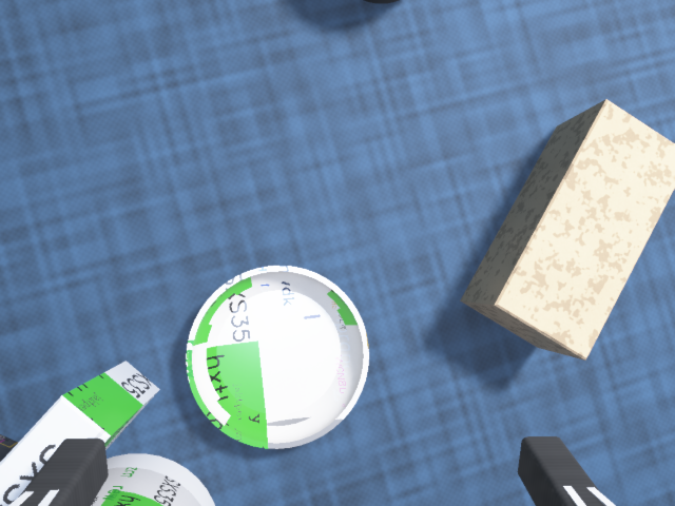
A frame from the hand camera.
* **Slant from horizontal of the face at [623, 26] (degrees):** 0°
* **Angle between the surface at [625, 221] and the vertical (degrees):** 90°
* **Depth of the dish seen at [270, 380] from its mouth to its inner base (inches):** 0.5 in
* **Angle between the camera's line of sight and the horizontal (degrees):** 83°
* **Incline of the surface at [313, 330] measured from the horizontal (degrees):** 0°
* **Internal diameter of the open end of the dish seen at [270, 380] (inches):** 2.6 in
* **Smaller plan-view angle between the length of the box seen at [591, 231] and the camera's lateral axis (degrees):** 59°
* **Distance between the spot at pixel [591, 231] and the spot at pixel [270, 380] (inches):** 5.4 in
